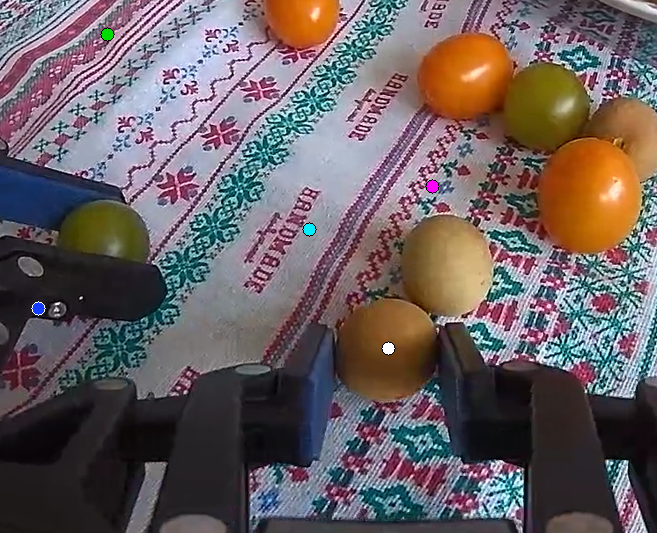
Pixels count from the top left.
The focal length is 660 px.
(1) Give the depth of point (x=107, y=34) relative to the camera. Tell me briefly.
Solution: The depth is 29.2 centimeters.
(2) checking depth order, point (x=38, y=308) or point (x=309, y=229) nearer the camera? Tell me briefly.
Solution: Point (x=38, y=308) is nearer.
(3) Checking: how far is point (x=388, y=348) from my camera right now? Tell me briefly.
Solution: 13.7 centimeters.
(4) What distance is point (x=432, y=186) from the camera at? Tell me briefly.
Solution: I'd estimate 21.2 centimeters.
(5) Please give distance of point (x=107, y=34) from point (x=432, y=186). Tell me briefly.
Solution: The distance is about 18.4 centimeters.
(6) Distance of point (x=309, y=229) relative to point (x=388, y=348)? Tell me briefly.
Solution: That's roughly 7.9 centimeters.
